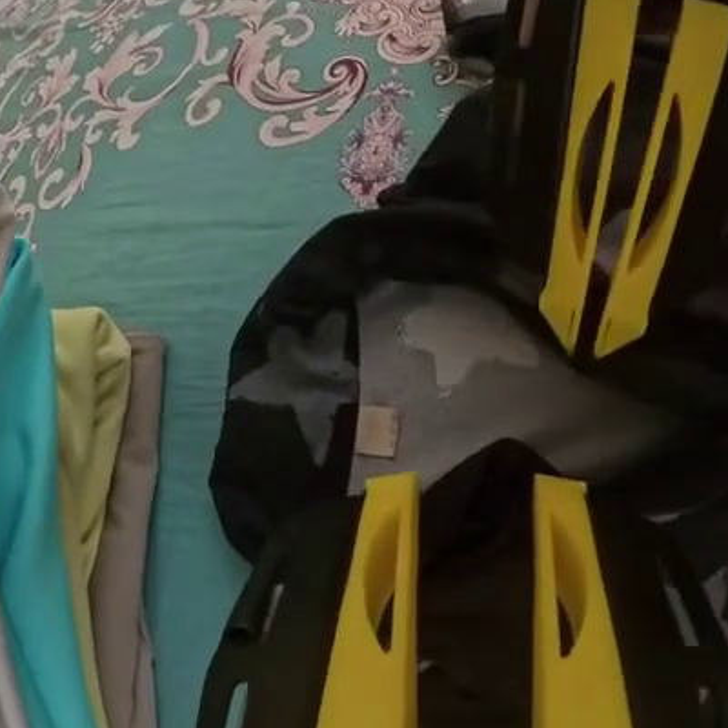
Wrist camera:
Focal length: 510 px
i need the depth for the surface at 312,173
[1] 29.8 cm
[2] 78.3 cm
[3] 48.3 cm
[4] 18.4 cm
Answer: [1]
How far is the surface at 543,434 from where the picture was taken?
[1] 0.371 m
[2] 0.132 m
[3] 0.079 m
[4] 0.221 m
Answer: [4]
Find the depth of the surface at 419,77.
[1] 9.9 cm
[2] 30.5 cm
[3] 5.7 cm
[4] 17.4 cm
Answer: [2]
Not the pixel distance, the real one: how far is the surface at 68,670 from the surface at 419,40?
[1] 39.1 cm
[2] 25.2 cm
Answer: [1]
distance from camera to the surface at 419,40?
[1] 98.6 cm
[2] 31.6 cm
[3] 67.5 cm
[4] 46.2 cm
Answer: [2]
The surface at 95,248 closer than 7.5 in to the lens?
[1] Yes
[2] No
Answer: [2]
